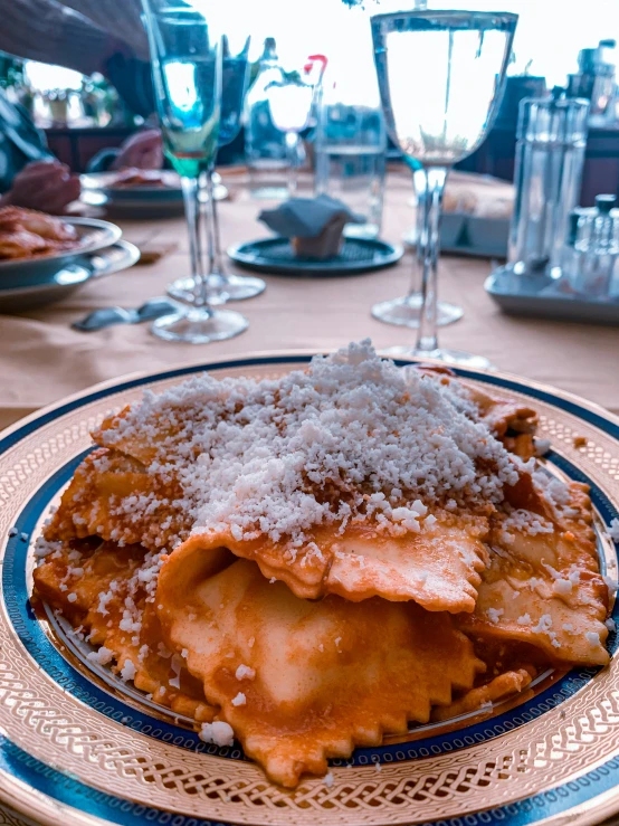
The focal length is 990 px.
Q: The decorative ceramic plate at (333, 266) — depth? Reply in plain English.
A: Its depth is about 74.6 cm.
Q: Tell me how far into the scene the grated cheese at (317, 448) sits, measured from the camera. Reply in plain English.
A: Looks like 39.4 cm.
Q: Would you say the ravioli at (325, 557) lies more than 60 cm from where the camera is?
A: No.
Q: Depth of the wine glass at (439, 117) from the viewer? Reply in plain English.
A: Looks like 54.9 cm.
